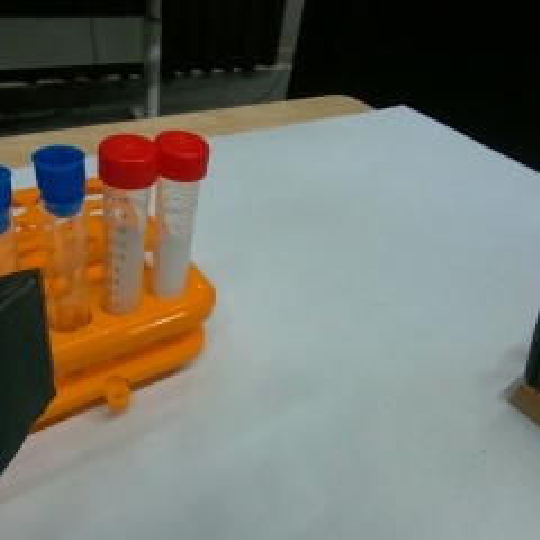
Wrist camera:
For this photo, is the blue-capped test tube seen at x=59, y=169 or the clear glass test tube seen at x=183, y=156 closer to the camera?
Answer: blue-capped test tube
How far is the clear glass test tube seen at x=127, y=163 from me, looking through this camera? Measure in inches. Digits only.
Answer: 6.4
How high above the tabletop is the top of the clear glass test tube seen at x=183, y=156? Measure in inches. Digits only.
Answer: 4.7
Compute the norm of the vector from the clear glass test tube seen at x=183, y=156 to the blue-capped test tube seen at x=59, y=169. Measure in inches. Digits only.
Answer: 1.7
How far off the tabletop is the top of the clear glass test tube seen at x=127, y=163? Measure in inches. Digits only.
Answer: 4.8
